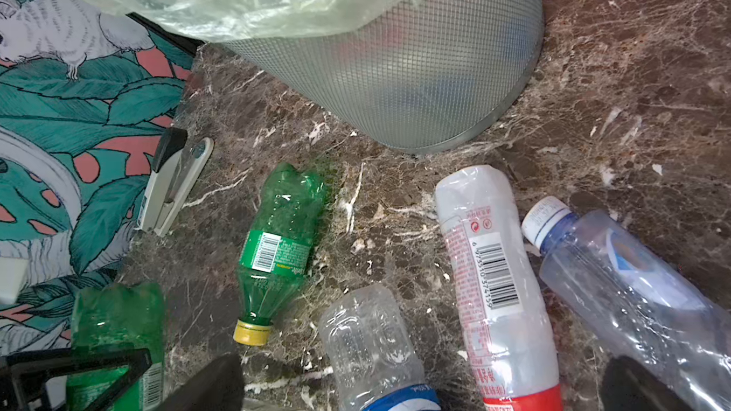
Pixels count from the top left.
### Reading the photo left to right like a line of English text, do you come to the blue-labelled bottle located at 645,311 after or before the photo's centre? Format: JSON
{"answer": "after"}

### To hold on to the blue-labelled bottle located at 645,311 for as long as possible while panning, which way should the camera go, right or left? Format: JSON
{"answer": "right"}

